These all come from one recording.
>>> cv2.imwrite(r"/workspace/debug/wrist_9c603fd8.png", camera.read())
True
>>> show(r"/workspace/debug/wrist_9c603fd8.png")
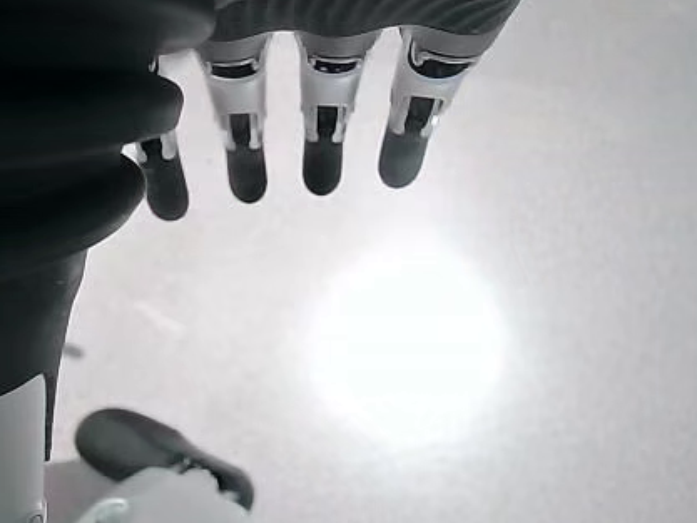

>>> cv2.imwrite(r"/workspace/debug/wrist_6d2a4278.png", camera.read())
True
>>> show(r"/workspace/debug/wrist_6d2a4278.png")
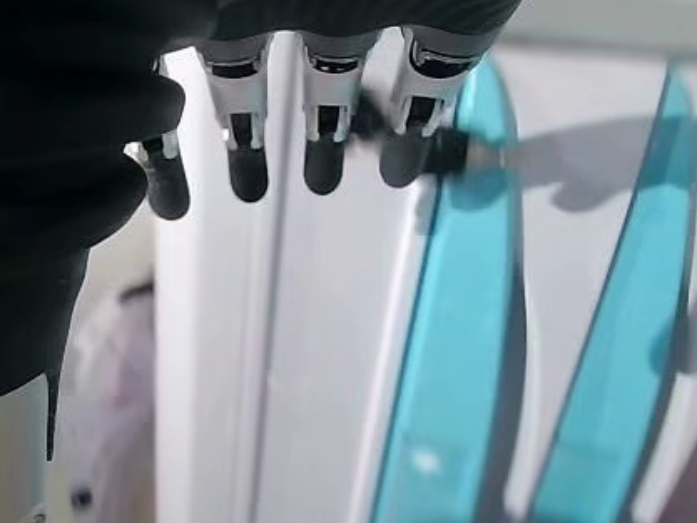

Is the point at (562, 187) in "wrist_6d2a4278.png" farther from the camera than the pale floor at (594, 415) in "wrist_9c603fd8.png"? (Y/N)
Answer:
N
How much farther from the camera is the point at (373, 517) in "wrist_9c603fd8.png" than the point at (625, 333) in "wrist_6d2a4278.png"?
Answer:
23.8 cm
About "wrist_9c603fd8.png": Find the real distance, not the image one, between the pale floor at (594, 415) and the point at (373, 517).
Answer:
22.8 cm
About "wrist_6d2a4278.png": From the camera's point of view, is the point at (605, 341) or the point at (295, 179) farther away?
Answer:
The point at (605, 341)
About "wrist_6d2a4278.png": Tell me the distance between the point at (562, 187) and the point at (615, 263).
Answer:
4.1 cm
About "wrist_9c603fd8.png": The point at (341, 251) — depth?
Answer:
49.5 cm
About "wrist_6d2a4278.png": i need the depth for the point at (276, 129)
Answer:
19.2 cm
